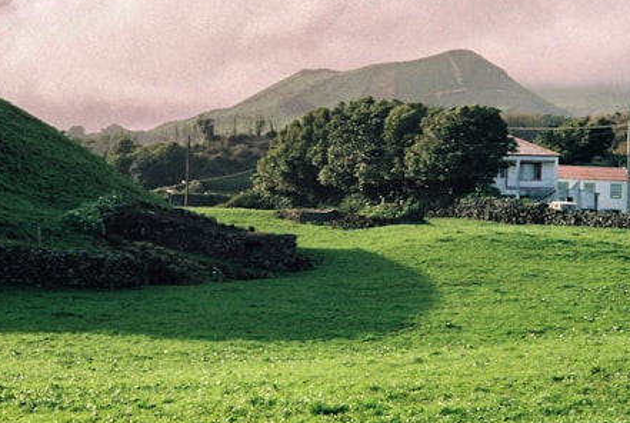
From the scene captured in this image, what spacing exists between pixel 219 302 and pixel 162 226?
15.9m

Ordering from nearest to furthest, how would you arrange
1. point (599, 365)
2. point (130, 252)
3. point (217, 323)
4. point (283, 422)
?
point (283, 422) < point (599, 365) < point (217, 323) < point (130, 252)

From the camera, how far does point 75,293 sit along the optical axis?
44970 mm

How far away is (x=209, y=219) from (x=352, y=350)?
30584mm

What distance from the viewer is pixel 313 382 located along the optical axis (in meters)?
24.2

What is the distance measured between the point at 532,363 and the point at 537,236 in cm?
3426

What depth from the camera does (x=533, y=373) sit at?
23.9 m

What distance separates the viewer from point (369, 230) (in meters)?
71.4

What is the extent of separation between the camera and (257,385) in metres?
23.9

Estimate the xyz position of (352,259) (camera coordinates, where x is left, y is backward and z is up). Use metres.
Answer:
(-2.06, -57.08, -2.71)

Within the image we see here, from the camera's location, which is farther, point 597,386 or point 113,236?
point 113,236

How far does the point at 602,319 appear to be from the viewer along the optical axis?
122 ft

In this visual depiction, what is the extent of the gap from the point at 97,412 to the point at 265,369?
6.72m

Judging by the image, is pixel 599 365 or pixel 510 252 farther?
pixel 510 252

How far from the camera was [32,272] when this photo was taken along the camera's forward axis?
46.6 metres

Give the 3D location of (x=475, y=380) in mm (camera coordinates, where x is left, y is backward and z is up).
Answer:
(-3653, -23438, -3881)

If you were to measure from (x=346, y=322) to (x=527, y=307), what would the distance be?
24.3 ft

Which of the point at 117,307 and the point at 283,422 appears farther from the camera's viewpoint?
the point at 117,307

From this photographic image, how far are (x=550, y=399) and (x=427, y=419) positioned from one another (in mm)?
2966

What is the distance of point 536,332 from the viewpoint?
3554 centimetres

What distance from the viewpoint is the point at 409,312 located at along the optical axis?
39.2m

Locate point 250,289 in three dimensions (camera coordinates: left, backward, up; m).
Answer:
(3.11, -46.78, -3.68)

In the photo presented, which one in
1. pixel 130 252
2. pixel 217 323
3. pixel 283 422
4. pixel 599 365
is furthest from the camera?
pixel 130 252
